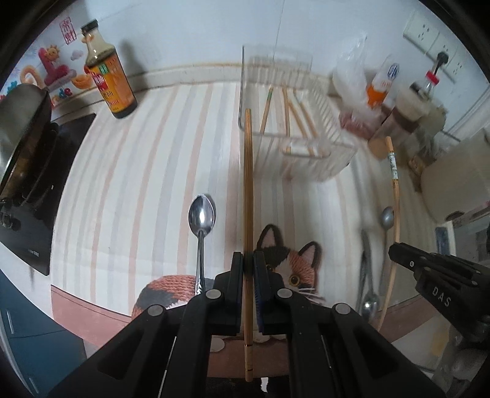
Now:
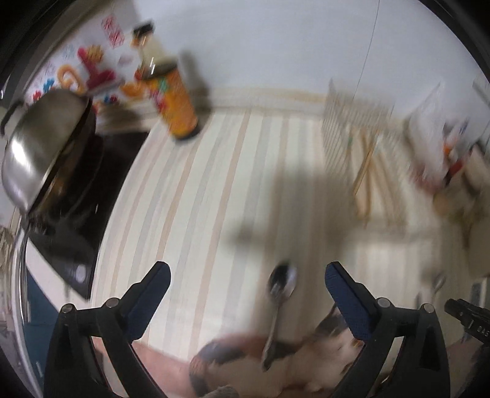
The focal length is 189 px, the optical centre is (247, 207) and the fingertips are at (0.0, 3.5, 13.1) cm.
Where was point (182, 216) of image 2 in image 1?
[118, 175]
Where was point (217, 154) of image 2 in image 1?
[148, 121]
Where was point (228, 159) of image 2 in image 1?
[156, 124]
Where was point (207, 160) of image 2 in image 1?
[140, 127]
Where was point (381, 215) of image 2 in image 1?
[303, 151]
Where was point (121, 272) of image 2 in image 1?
[71, 239]
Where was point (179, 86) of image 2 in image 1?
[116, 68]
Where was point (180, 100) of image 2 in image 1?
[117, 80]
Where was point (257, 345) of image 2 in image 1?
[186, 284]
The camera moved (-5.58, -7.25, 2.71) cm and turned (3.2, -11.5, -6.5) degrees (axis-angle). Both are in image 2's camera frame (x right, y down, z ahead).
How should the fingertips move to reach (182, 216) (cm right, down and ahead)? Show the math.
Same point in image 1: (118, 175)
Lens distortion: too large to triangulate
Estimated depth ≈ 27.5 cm
Right of the camera ≈ -9.8 cm
Down from the camera ≈ 1.5 cm
Offset = (right, down, depth) − fingertips = (-9.8, 1.5, 27.5) − (0.0, 3.5, 13.1) = (-9.8, -2.0, 14.4) cm
Would the fingertips close on that exact spot? no
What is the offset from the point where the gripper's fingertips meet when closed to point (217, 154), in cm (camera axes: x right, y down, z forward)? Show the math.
Same point in image 1: (148, 121)
Lens distortion: too large to triangulate
Estimated depth ≈ 31.6 cm
Right of the camera ≈ -5.1 cm
Down from the camera ≈ -9.1 cm
Offset = (right, down, depth) − fingertips = (-5.1, -9.1, 31.6) − (0.0, 3.5, 13.1) = (-5.1, -12.6, 18.5) cm
Would the fingertips close on that exact spot? no
